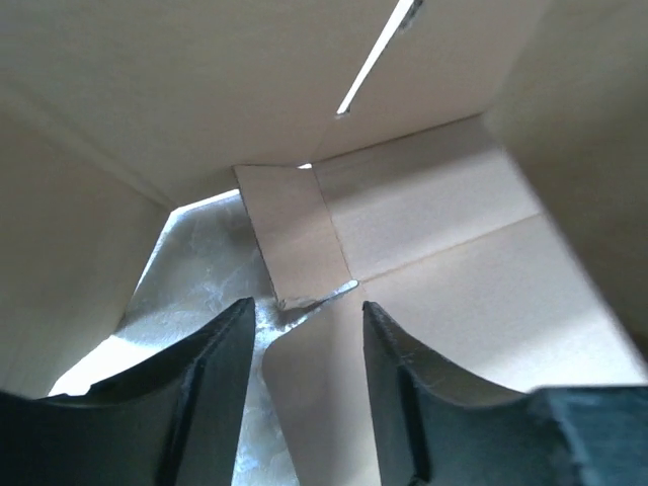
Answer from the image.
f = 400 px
Input: Next, the distance between the surface at (226, 376) and the surface at (162, 307).
Output: 75 millimeters or so.
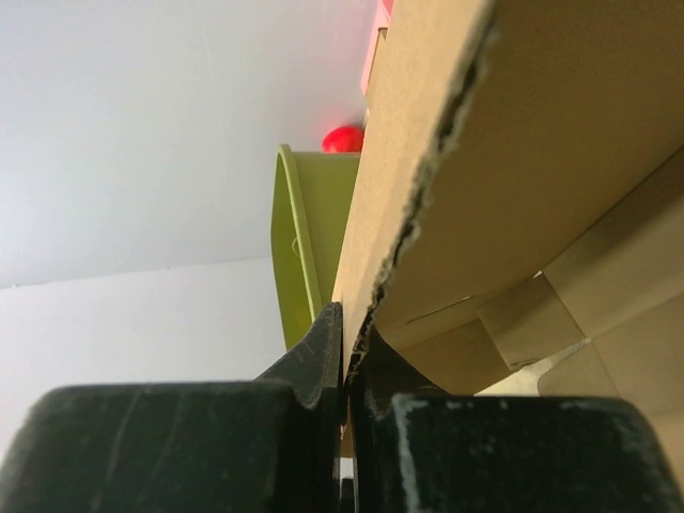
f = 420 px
Input: Next, the distance between the surface at (188, 90) and the surface at (15, 350).
Output: 634 millimeters or so.
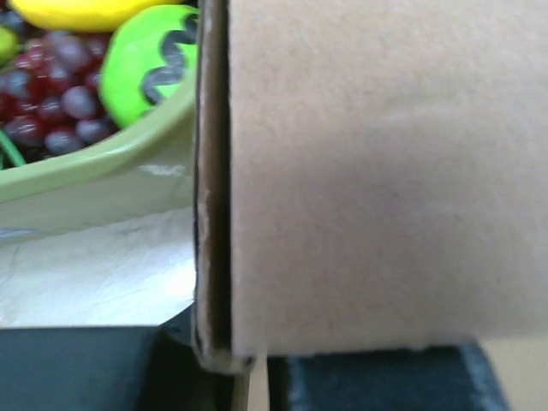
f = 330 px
Input: Next, the distance between the surface at (141, 59) and the surface at (254, 38).
Output: 125 millimeters or so.
